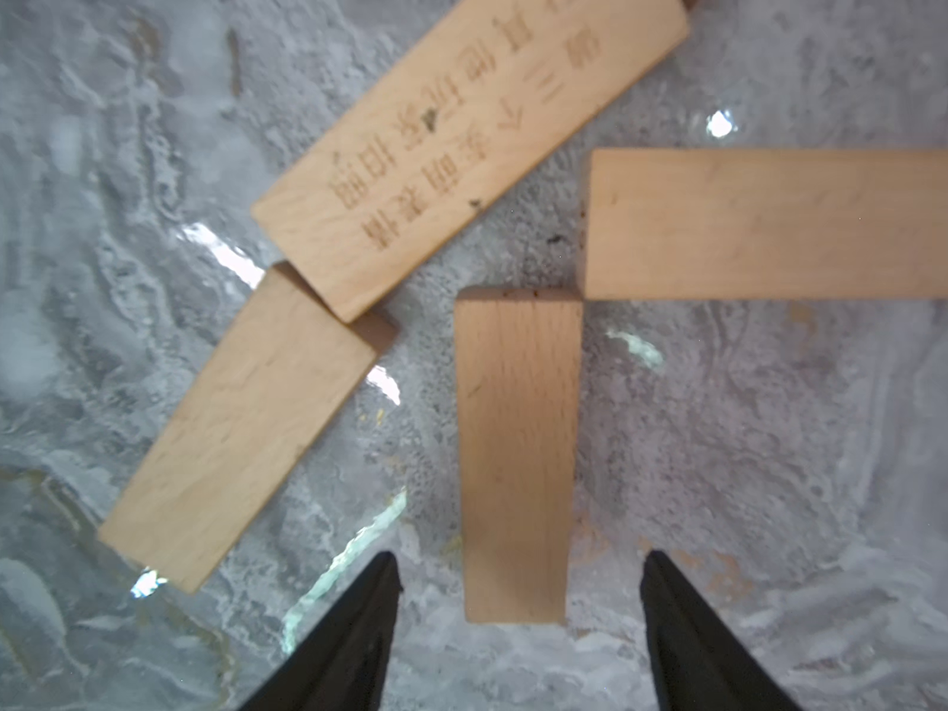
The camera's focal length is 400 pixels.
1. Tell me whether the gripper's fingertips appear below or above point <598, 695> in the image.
above
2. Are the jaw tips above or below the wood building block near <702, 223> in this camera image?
below
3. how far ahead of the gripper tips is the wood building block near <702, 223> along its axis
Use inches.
0.4 in
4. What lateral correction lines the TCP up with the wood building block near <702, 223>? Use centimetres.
3.3 cm right
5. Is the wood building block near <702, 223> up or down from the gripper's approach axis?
up
